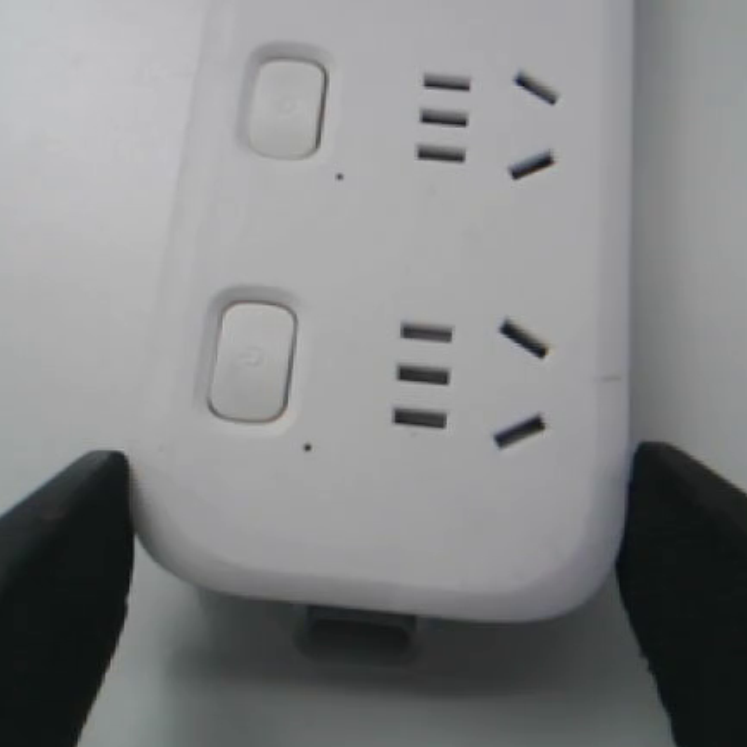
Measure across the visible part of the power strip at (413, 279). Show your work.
True size ≈ 6.1 cm
Opposite edges: (165, 276), (627, 282)
Apparent size = √((627 - 165)² + (282 - 276)²) = 462 px
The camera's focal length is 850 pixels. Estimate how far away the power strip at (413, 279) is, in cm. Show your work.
Depth = focal length · true size / apparent size = 850 · 6.1 / 462 = 11.2 cm
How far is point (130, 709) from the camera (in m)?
0.132
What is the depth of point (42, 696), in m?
0.089
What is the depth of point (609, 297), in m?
0.112
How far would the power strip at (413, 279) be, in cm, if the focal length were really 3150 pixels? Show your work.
Depth = focal length · true size / apparent size = 3150 · 6.1 / 462 = 41.6 cm
